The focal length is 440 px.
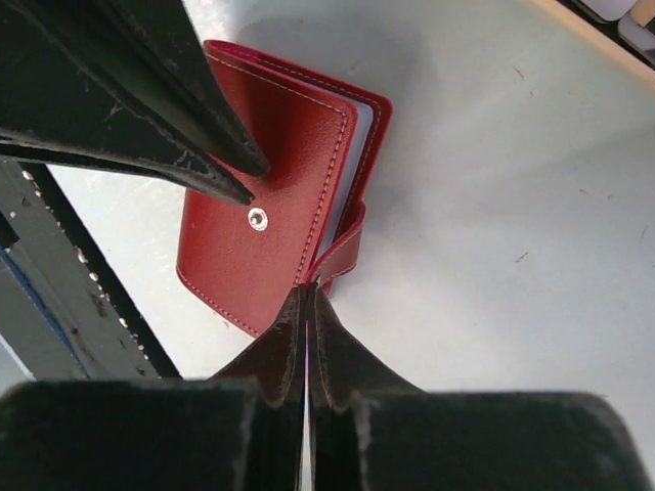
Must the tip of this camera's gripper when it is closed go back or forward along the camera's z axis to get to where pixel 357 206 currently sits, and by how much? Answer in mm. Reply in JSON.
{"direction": "forward", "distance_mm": 23}

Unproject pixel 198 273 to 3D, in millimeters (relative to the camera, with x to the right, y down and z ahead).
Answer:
(-56, 12, 188)

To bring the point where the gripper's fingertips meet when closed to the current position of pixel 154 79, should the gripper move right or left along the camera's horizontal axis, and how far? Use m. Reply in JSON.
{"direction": "left", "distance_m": 0.031}

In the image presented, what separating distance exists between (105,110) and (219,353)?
0.637 feet

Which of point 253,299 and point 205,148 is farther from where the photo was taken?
point 253,299

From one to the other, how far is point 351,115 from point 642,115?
0.317 ft

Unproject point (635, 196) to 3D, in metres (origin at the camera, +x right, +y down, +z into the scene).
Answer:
(0.108, -0.017, 0.158)

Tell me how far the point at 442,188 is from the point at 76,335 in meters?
0.252

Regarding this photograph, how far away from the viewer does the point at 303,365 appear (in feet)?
0.276

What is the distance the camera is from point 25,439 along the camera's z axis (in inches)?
1.19

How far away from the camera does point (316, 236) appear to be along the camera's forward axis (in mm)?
154

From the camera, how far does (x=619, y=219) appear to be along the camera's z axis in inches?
6.39

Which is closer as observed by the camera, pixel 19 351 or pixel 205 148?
pixel 205 148

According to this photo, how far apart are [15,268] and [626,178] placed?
0.329 metres

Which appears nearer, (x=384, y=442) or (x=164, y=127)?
(x=384, y=442)

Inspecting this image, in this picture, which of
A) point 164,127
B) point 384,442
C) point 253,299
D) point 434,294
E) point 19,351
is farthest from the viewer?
point 19,351

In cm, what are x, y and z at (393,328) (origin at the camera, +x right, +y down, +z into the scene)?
(3.1, 4.0, 21.2)

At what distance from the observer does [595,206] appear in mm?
163

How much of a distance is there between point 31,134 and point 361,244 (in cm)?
14.3

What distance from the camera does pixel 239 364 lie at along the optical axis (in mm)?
83

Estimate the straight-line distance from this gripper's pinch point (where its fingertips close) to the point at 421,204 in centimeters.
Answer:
6.5

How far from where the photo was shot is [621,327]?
7.06 inches

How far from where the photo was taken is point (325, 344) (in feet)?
0.309

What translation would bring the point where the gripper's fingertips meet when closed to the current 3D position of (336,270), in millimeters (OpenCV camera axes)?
(10, -7, 19)

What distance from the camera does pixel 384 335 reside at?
21.5 centimetres

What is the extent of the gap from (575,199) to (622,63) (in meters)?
0.064

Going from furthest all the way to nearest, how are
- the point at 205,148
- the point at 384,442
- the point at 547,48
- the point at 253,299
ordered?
the point at 253,299 → the point at 547,48 → the point at 205,148 → the point at 384,442
